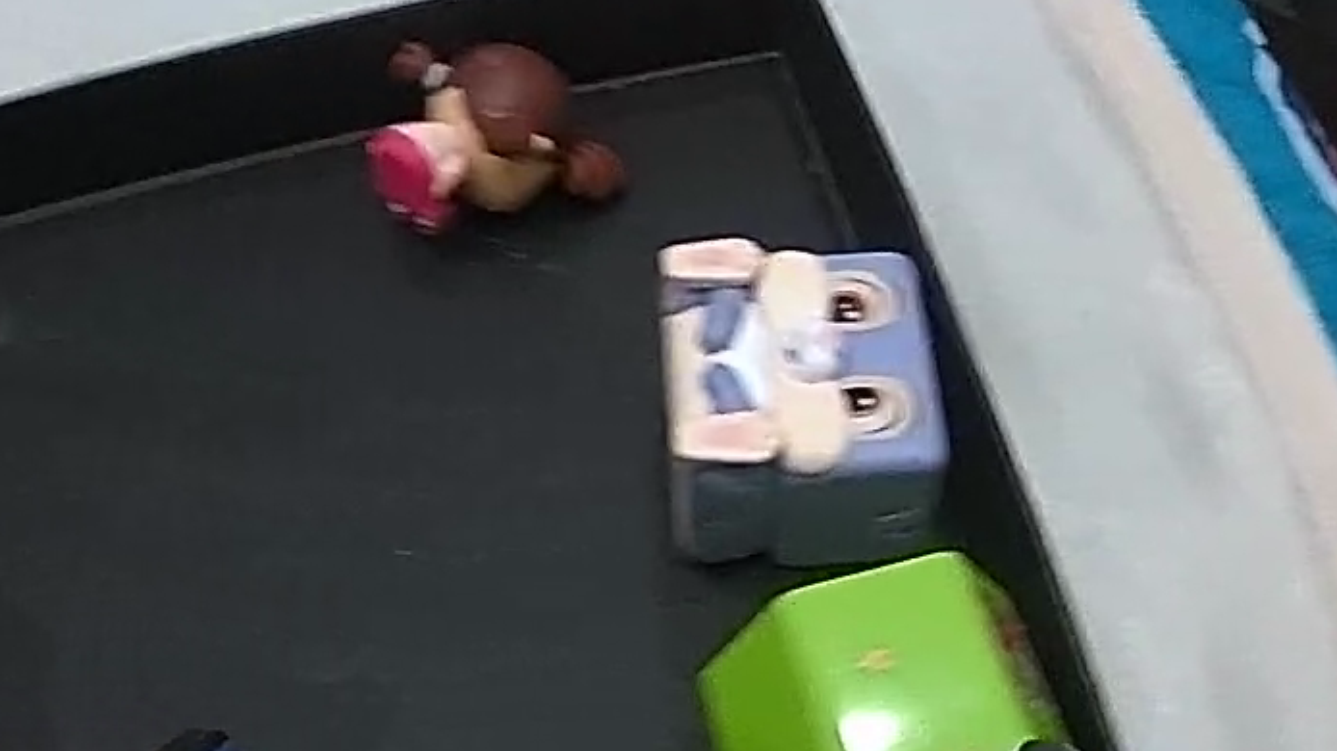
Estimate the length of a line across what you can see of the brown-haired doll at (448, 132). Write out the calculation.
Real size ≈ 4.0 cm
Endpoints: (369, 147), (566, 111)
Apparent size = √((566 - 369)² + (147 - 111)²) = 200 px
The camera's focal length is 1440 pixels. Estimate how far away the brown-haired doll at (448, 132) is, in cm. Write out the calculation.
Distance = focal length · real size / apparent size = 1440 · 4.0 / 200 = 28.8 cm
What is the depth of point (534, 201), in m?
0.30
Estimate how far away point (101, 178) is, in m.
0.30
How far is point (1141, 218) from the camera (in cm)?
28.2
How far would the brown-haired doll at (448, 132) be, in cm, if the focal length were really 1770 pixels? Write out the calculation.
Distance = focal length · real size / apparent size = 1770 · 4.0 / 200 = 35.4 cm
